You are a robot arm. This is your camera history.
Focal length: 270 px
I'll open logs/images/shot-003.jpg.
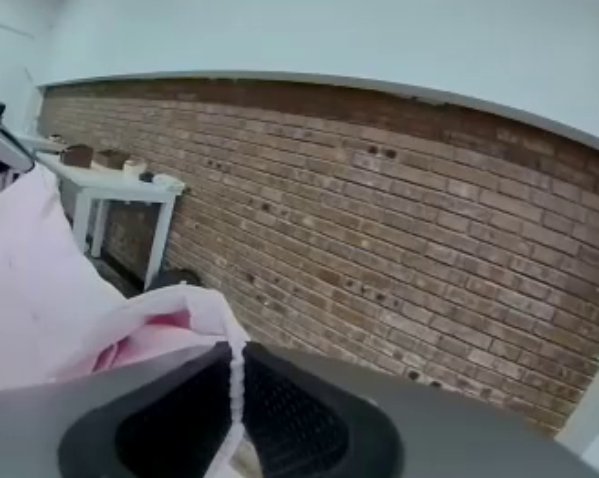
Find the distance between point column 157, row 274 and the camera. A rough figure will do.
1.52 m
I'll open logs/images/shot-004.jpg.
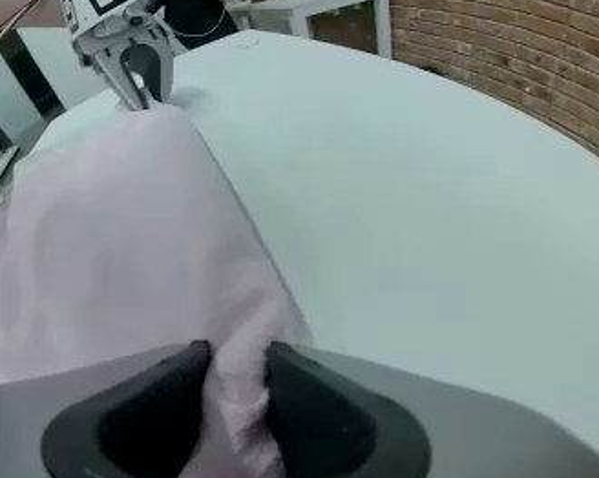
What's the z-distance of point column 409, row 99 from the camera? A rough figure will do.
0.25 m
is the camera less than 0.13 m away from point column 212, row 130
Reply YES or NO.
NO
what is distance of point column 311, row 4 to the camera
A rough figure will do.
0.93 m
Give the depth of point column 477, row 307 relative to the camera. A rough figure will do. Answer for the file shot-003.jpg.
0.95 m
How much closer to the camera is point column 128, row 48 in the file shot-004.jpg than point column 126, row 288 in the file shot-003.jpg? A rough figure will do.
1.35 m
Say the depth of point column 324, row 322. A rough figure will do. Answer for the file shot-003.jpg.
1.18 m
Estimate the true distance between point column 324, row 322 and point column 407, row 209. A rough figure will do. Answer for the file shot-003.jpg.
0.57 m
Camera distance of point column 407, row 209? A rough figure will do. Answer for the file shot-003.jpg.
1.03 m
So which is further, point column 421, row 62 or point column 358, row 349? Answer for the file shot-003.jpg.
point column 358, row 349
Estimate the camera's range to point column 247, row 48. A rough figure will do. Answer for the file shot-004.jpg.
0.47 m
